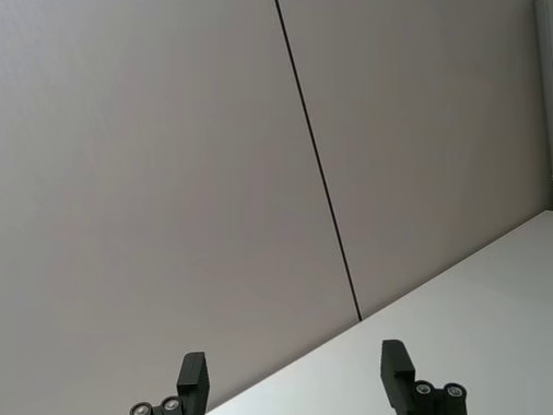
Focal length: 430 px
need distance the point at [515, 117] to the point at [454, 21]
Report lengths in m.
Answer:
0.199 m
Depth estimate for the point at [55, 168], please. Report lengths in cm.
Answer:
42.0 cm
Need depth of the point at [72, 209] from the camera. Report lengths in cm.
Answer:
43.2 cm
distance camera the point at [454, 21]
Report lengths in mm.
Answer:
618 mm
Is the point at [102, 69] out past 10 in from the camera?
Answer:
yes
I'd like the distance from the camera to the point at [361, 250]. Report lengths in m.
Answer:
0.602 m
